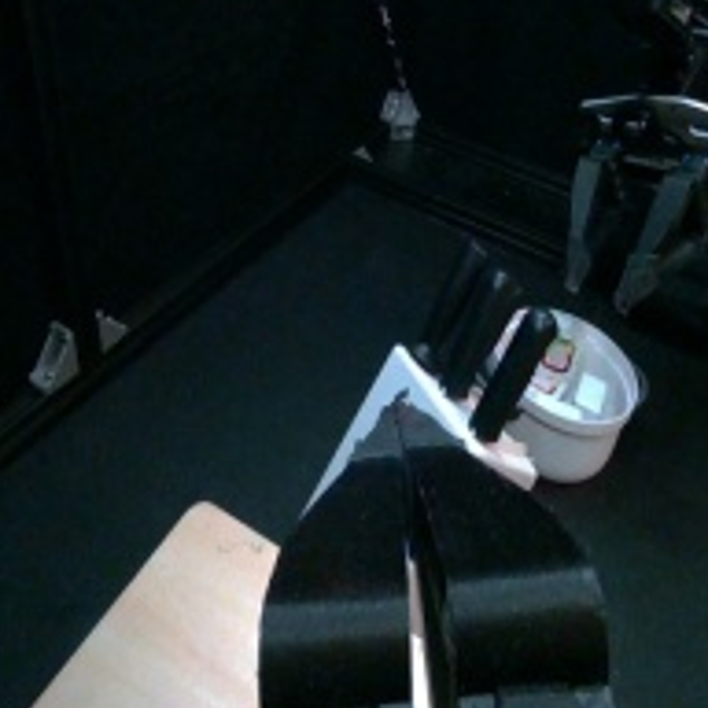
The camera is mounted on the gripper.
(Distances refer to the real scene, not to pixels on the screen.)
distance between pixel 208,348 and pixel 256,182 - 20.4 centimetres
real distance pixel 149,127 to pixel 23,289 - 14.2 centimetres
pixel 278,333 to pixel 82,591 dist - 22.1 centimetres
pixel 57,156 camera distance - 41.8 centimetres
distance camera to pixel 256,182 - 63.7 centimetres
estimated depth of pixel 149,127 - 49.5 centimetres
nearer item, pixel 278,333 vs pixel 23,289 - pixel 23,289
camera-to-pixel 82,591 distance - 34.2 centimetres
